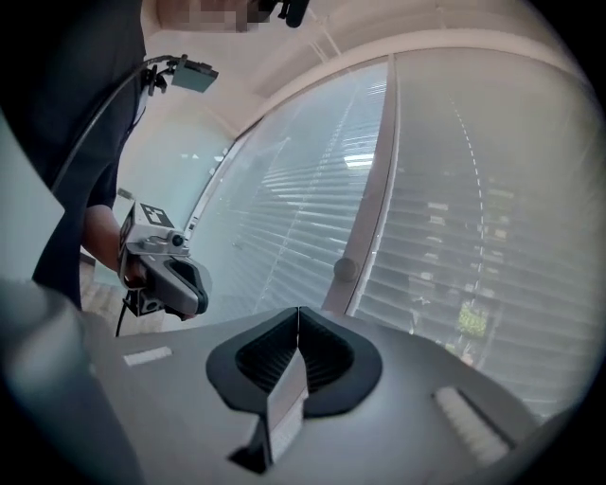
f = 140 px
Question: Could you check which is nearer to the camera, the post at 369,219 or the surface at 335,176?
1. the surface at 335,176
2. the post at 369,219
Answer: 2

